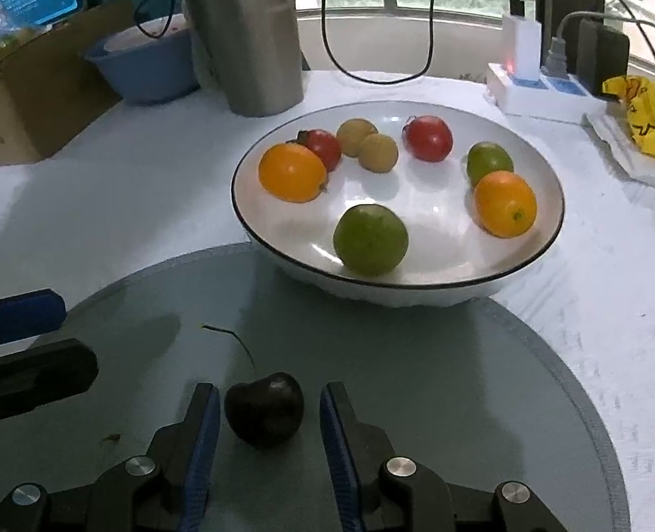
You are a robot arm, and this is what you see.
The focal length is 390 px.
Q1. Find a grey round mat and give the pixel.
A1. (463, 416)

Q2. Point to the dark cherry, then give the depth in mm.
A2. (265, 410), 116mm

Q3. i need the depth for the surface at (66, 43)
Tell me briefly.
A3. It's roughly 311mm from the lens.

